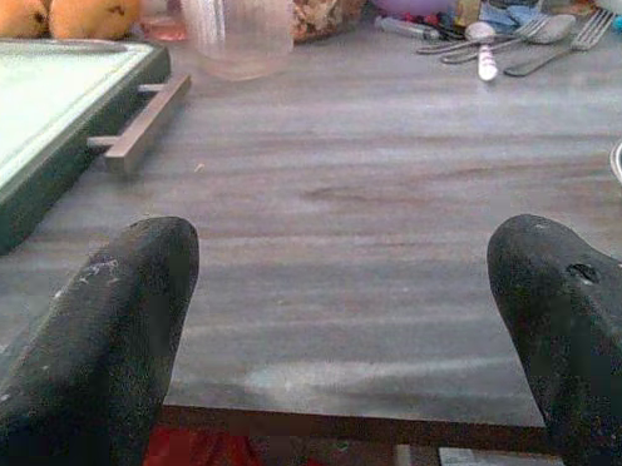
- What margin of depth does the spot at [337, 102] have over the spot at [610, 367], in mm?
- Along the optical axis, the spot at [337, 102] is offset behind the spot at [610, 367] by 290 millimetres.
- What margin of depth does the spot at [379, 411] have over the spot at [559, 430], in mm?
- Along the optical axis, the spot at [379, 411] is offset behind the spot at [559, 430] by 81 millimetres.
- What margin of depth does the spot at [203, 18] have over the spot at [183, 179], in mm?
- Along the optical axis, the spot at [203, 18] is offset behind the spot at [183, 179] by 113 millimetres.
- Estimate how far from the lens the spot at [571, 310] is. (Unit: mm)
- In this image, the depth of the spot at [571, 310] is roughly 71 millimetres.
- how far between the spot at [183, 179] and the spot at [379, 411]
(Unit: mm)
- The Euclidean distance from the spot at [183, 179] to the spot at [379, 411] measures 156 millimetres.
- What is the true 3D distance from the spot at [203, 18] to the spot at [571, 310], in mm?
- Measured in 3D, the distance from the spot at [203, 18] to the spot at [571, 310] is 365 millimetres.
